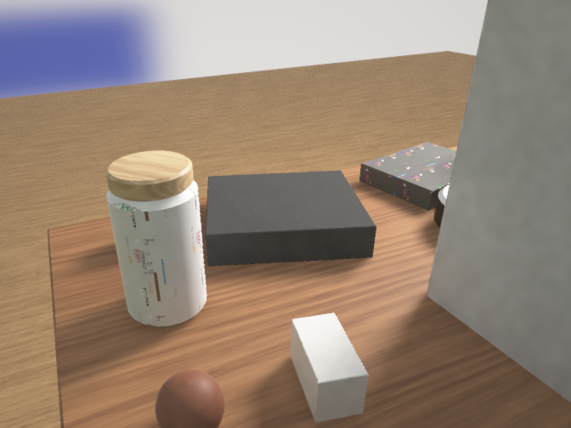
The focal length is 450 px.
1. Guess how far the jar @ <157, 236> is from the lens. Say it as you would aloud.
thirty centimetres
2. From where this photo was taken, how far away is the box @ <285, 219>? Say it as you would aloud.
forty-two centimetres
3. What's the camera depth reading for the ball @ <189, 401>? Say it as you would aloud.
twenty-four centimetres
4. How much farther into the scene does the surface at <415, 172> lie than the surface at <345, 246>? Say it as you would aloud.
thirteen centimetres
